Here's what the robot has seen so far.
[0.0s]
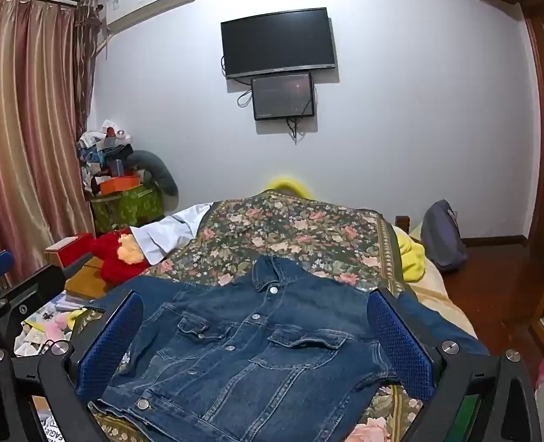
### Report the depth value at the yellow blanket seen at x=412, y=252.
0.72m, roughly.

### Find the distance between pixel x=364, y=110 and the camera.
Around 1.58m.

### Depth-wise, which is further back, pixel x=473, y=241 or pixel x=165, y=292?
Pixel x=473, y=241, by depth.

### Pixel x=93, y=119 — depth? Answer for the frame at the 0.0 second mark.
Around 1.95m.

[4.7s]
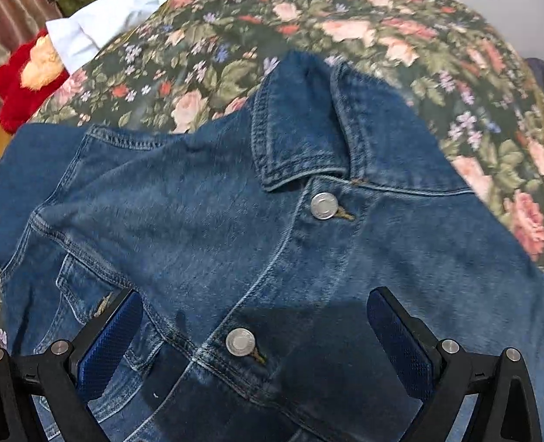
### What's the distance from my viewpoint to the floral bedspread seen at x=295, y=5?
Estimated at 0.32m.

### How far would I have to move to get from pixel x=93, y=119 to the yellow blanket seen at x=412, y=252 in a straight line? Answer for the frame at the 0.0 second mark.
Around 2.63m, point to point.

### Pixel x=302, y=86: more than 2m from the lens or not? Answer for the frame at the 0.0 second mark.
No

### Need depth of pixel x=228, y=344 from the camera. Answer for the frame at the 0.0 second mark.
About 0.45m from the camera.

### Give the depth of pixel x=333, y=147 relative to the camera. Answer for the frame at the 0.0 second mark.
About 1.71m.

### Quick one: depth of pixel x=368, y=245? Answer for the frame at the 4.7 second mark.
Around 0.15m.

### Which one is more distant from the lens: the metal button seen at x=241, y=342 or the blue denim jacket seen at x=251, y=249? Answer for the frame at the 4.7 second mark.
The blue denim jacket.

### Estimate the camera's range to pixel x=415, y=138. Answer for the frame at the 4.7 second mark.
Close to 0.14m.

